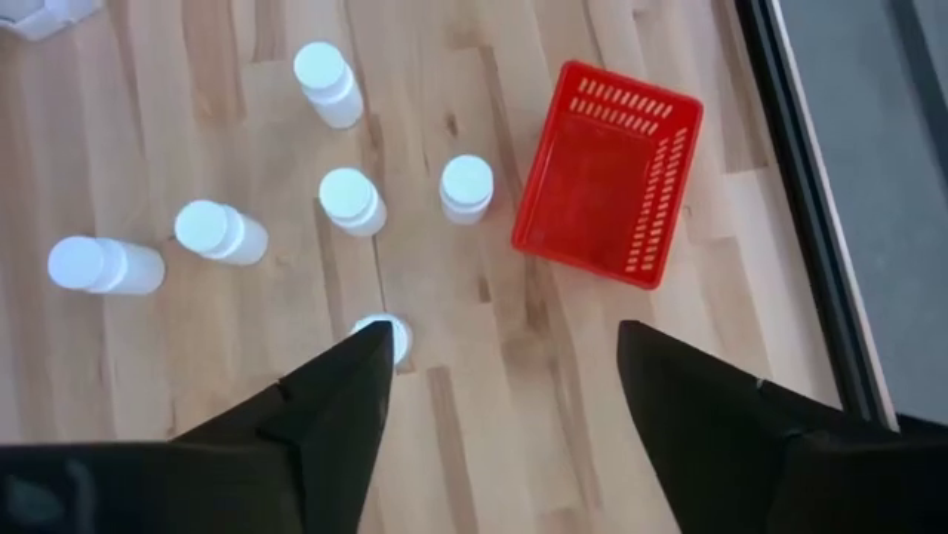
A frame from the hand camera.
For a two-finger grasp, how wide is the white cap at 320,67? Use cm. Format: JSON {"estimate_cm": 3.5}
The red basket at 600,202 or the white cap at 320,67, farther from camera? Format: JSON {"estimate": "red basket"}
